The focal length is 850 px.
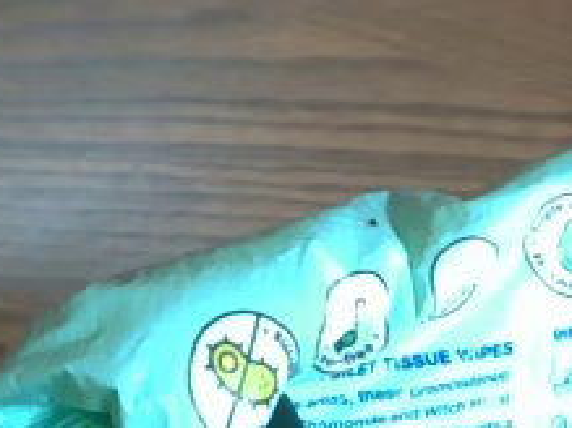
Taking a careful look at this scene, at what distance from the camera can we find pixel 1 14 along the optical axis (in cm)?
26.8

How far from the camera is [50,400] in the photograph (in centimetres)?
8.4

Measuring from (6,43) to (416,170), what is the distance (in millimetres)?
168

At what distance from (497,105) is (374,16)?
0.068 m

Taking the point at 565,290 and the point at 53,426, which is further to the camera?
the point at 565,290

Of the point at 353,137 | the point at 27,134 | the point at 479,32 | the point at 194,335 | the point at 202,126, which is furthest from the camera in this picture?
the point at 479,32

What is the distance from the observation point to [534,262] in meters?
0.106

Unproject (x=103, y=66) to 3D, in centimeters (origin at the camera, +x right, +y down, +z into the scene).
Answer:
(-6.3, -5.1, 28.5)

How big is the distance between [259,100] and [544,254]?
217 millimetres

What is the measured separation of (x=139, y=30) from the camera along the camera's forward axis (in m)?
0.294

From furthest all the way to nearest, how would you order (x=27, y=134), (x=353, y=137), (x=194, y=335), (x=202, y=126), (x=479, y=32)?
(x=479, y=32) → (x=353, y=137) → (x=202, y=126) → (x=27, y=134) → (x=194, y=335)

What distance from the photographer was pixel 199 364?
0.082 meters

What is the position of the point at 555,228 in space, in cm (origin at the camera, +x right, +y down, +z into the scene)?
(3.2, 0.1, 10.7)

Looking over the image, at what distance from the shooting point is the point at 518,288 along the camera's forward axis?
4.14 inches

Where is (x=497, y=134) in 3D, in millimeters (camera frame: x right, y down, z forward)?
(88, -34, 372)

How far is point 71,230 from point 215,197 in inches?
2.13

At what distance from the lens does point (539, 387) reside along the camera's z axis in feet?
0.358

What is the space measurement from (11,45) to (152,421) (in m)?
0.219

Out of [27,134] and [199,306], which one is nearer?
[199,306]

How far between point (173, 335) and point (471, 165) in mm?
293

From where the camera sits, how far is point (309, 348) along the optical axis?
9.1cm

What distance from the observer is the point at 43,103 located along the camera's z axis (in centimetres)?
27.2
